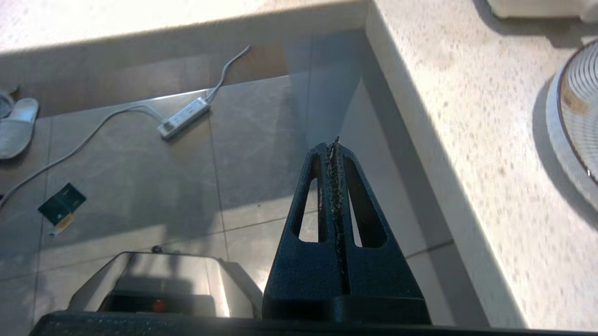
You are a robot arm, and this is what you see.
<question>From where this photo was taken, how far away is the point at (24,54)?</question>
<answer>254 mm</answer>
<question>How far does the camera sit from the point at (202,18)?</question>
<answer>268 mm</answer>
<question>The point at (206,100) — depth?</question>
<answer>1154 mm</answer>
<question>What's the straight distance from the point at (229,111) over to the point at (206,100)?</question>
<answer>99 mm</answer>
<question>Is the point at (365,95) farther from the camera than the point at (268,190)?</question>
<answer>No</answer>
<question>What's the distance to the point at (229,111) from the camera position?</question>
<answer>1152 mm</answer>
